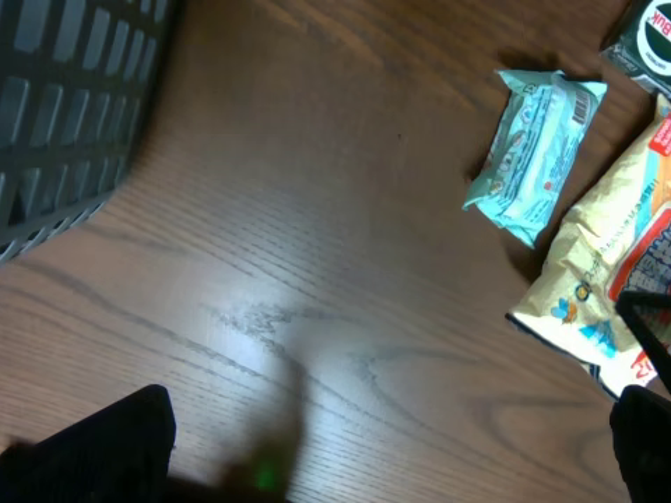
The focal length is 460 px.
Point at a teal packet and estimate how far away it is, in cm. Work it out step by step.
Location: (551, 106)
Endpoints: (490, 219), (556, 71)
Apparent size = sqrt((556 - 490)^2 + (219 - 71)^2) = 162 px
Actual size: about 11.0 cm
Distance from the camera = focal length * actual size / apparent size = 460 * 11.0 / 162 = 31.2 cm
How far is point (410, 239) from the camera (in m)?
0.352
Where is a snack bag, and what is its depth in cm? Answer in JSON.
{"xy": [652, 229], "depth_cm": 32.9}
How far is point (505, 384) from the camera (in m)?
0.386
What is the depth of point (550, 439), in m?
0.401
